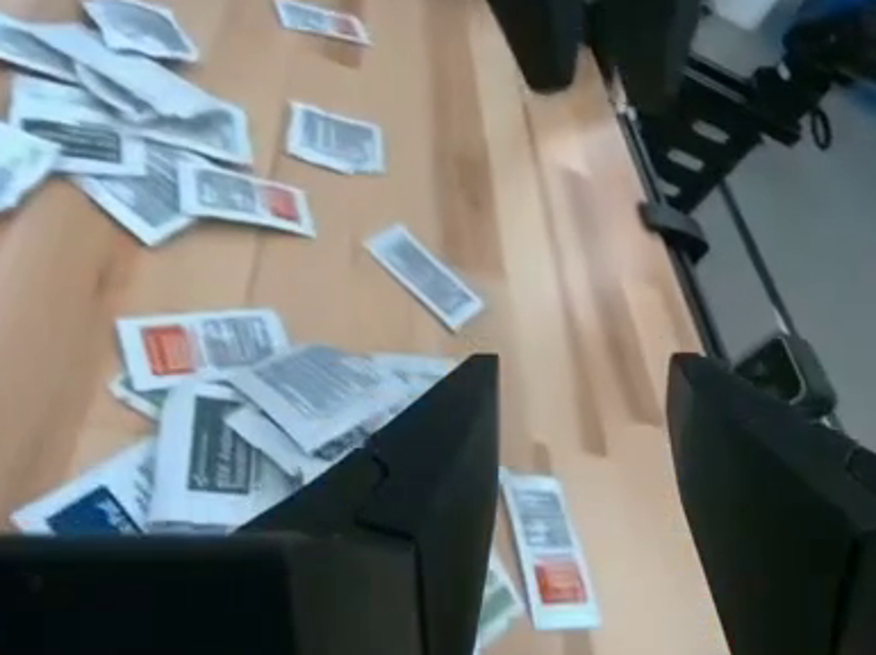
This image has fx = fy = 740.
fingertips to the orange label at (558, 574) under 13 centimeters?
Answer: No.
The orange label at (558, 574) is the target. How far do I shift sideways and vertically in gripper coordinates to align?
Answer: Right: 0.4 centimeters; down: 16.1 centimeters.
